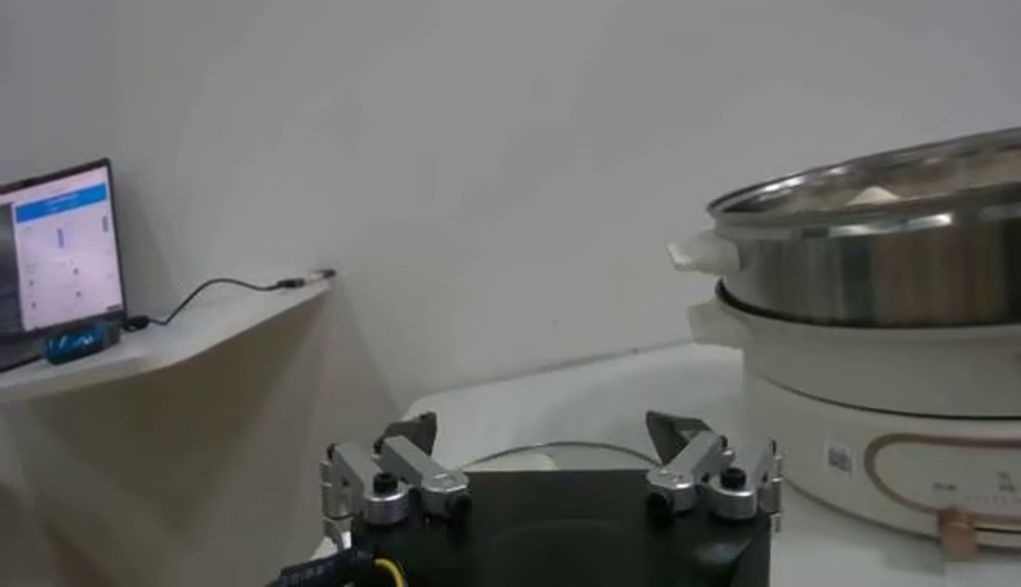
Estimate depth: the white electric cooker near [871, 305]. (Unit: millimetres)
Maybe 294 millimetres.
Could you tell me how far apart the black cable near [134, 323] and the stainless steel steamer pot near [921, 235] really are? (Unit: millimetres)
Straight line: 845 millimetres.
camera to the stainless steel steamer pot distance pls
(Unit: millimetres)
Estimated at 268 millimetres.
